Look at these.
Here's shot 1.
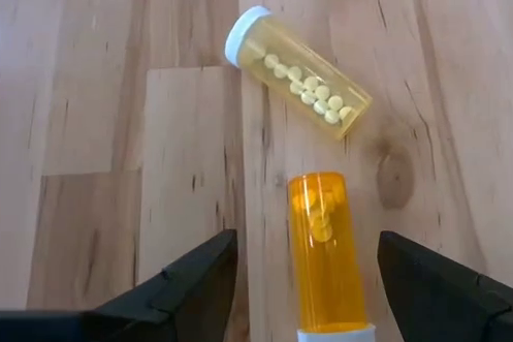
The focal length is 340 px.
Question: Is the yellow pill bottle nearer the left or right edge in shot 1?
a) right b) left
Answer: a

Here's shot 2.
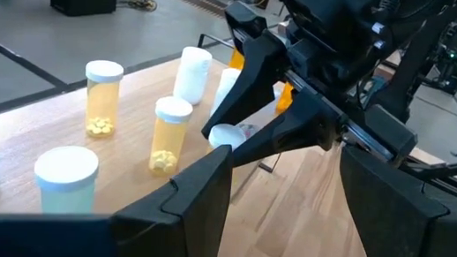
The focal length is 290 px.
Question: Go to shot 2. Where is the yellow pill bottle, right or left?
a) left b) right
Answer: a

